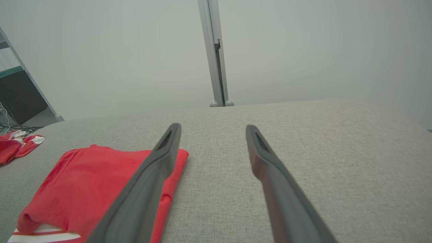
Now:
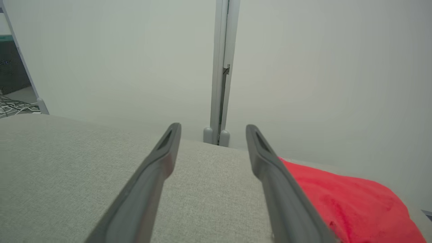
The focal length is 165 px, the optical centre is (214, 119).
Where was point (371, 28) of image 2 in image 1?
out of view
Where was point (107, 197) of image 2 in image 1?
[151, 147]
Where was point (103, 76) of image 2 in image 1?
[111, 79]
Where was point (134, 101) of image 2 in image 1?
[143, 94]
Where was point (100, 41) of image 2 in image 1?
[101, 47]
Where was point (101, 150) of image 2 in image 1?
[133, 125]
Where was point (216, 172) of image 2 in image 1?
[227, 118]
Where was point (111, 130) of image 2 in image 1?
[134, 114]
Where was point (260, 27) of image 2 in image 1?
out of view
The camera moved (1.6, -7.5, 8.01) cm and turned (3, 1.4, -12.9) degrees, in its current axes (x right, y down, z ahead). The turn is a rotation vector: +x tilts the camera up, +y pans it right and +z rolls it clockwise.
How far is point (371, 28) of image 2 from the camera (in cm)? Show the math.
In image 1: out of view, so can't triangulate
Depth by eye ≈ 40.8 cm
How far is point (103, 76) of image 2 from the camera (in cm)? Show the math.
In image 1: (111, 79)
Lens distortion: small
Without the rotation = (111, 79) rotated by (-3, -1.4, 12.9) degrees = (118, 65)
Shift in x = 118 - 103 = 15 px
Pixels from centre = 118 - 214 = -96 px
Depth = (focal length * move right - pixels from centre * move ahead) / shift = (165 * 1.6 - (-96) * 8.01) / 15 = (264 - (-768.96)) / 15 = 1032.96 / 15 = 68.9 cm
